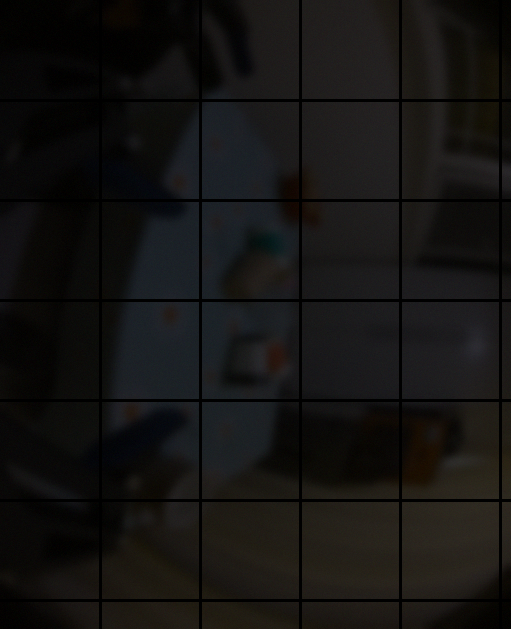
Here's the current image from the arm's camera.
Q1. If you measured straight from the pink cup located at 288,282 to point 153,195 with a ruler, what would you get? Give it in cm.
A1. ~45.2 centimeters.

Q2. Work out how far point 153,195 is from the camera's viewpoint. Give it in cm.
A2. ~8.3 centimeters.

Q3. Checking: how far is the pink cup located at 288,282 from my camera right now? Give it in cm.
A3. ~51.8 centimeters.

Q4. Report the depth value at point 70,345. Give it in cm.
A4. ~30.2 centimeters.

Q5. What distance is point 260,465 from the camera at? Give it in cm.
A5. ~120.3 centimeters.

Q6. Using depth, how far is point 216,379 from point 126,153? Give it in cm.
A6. ~37.8 centimeters.

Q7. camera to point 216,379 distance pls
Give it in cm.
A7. ~39.8 centimeters.

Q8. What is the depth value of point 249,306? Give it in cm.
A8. ~48.6 centimeters.

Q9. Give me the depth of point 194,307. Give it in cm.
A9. ~34.7 centimeters.

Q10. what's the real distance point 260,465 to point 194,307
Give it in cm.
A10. ~125.5 centimeters.

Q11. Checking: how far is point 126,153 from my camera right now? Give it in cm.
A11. ~6.1 centimeters.

